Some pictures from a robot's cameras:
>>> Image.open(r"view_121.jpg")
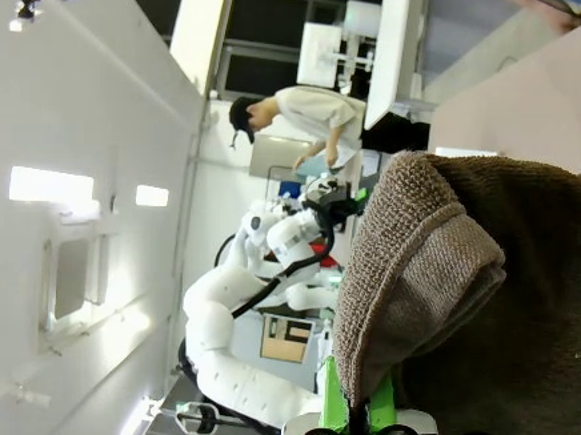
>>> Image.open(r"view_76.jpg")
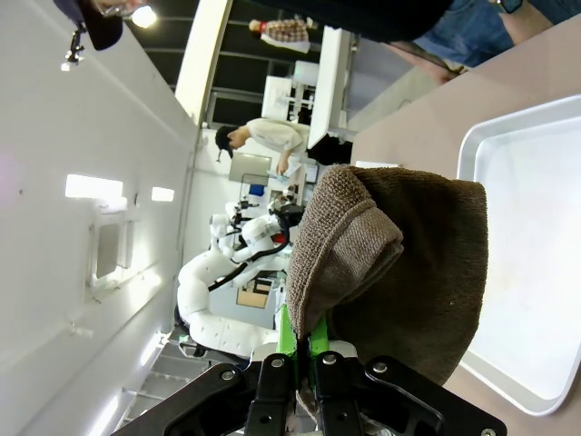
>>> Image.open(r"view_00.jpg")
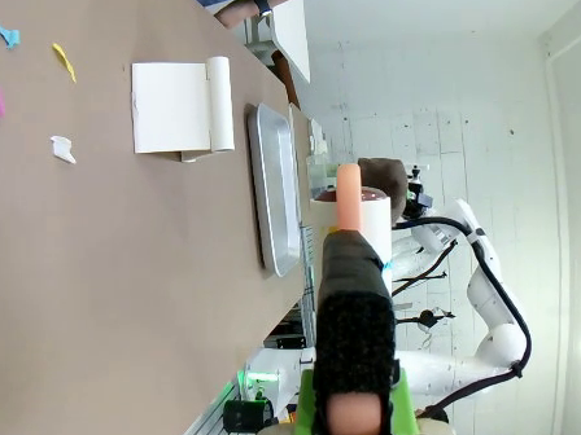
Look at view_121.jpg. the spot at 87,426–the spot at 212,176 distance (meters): 3.57
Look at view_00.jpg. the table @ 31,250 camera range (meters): 0.32
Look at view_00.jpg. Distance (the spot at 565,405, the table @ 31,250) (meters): 4.30
